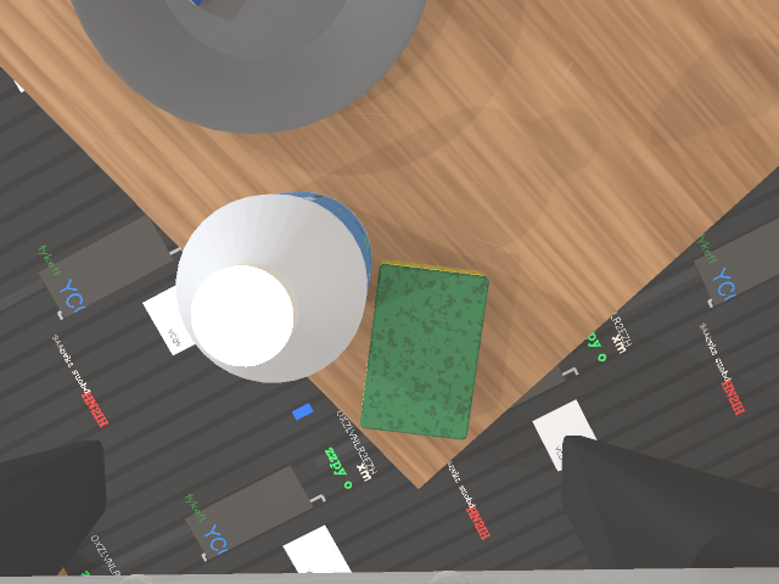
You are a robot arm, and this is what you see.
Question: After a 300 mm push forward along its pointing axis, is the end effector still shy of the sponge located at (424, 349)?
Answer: No

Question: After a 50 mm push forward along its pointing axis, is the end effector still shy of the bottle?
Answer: Yes

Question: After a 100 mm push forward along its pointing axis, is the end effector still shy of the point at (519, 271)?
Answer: Yes

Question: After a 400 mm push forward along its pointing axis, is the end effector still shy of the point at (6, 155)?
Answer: No

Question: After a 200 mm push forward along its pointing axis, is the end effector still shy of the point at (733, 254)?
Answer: Yes

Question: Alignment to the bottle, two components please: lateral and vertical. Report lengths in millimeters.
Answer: It needs 25 mm left and 26 mm up.

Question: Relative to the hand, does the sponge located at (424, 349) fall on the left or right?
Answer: Should be right.

